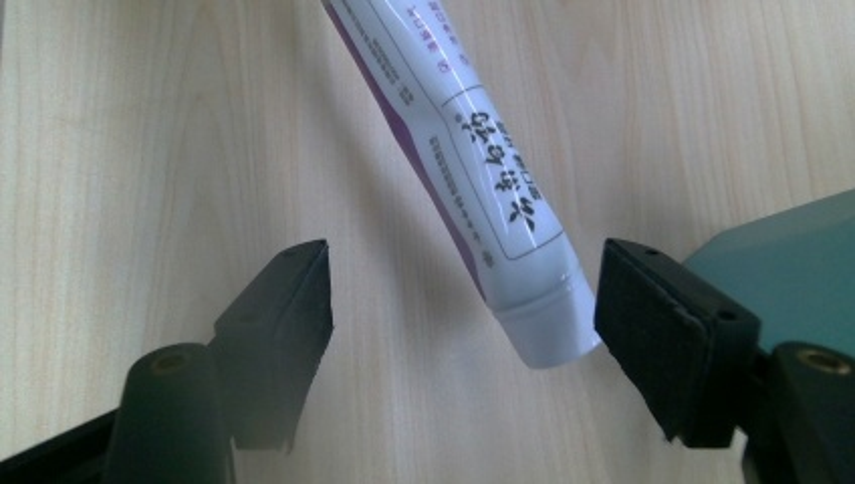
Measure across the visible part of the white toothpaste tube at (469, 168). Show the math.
Physical span ≈ 2.6 cm
Edges: (429, 191), (512, 145)
Apparent span = sqrt((512 - 429)^2 + (191 - 145)^2) = 95 px
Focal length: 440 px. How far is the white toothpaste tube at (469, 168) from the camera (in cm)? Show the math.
Depth = focal length * physical span / apparent span = 440 * 2.6 / 95 = 12.0 cm
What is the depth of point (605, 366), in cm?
19.3
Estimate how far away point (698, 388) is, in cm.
6.9
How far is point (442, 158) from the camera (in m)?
0.12
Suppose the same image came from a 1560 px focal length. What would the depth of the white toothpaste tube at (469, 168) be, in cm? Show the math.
Depth = focal length * physical span / apparent span = 1560 * 2.6 / 95 = 42.7 cm
